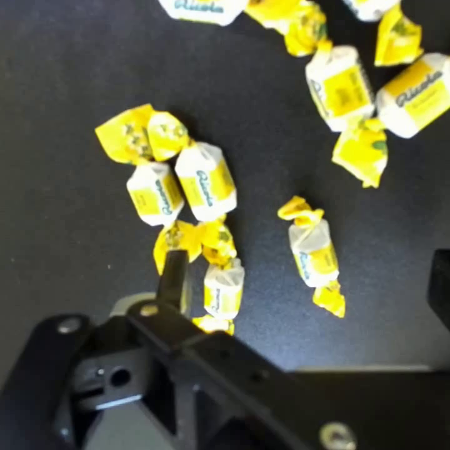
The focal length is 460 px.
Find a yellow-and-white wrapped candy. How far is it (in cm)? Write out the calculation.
Location: (314, 255)
Opposite edges: (296, 265), (334, 251)
Size in pixels = sqrt((334 - 296)^2 + (265 - 251)^2) = 40 px
Actual size ≈ 1.5 cm
Distance from the camera = focal length * actual size / size in pixels = 460 * 1.5 / 40 = 17.2 cm
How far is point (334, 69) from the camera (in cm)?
13.4
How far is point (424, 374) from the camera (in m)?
0.096
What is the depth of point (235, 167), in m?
0.169
